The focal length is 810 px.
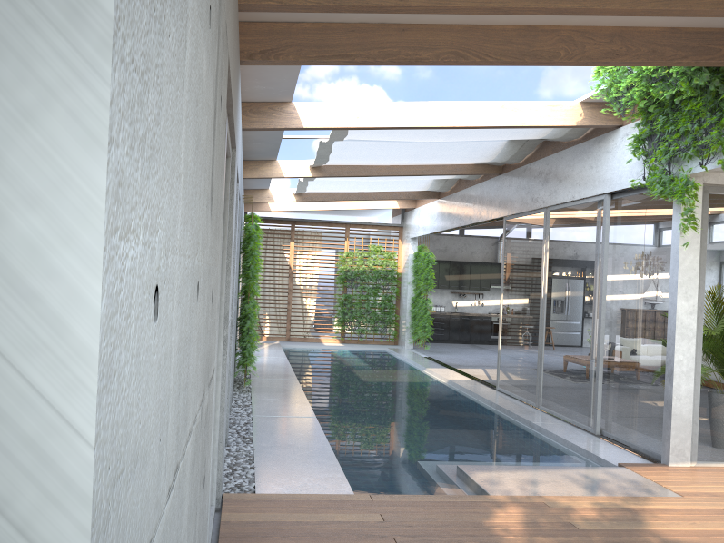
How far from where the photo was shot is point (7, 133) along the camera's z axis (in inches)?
23.4

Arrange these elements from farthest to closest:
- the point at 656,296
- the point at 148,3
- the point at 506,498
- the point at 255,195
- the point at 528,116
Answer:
the point at 255,195 > the point at 528,116 > the point at 656,296 > the point at 506,498 > the point at 148,3

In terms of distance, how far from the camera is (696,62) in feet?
20.1

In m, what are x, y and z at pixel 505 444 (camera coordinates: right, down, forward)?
(1.54, 1.86, 8.63)

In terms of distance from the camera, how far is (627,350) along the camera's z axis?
8629 mm

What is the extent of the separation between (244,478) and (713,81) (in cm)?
495

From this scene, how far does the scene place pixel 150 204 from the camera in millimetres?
877

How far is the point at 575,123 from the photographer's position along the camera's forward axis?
28.7 ft

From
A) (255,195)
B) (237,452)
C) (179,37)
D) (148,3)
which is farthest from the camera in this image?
(255,195)

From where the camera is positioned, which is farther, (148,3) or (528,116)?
(528,116)

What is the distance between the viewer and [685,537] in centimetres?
531

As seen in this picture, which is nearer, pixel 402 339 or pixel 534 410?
pixel 534 410

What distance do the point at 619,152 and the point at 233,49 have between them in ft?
20.2

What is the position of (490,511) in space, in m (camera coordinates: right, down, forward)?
(0.92, 1.71, 5.70)

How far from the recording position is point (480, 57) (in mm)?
5871

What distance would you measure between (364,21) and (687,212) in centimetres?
341

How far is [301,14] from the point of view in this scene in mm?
5537

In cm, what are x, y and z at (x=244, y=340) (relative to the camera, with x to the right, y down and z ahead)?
(-162, 96, 1110)

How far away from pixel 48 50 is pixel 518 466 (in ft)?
23.3

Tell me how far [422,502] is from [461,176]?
29.7ft

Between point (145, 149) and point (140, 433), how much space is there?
1.01 ft

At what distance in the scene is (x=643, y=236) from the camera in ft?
27.6

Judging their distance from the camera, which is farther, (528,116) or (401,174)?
(401,174)
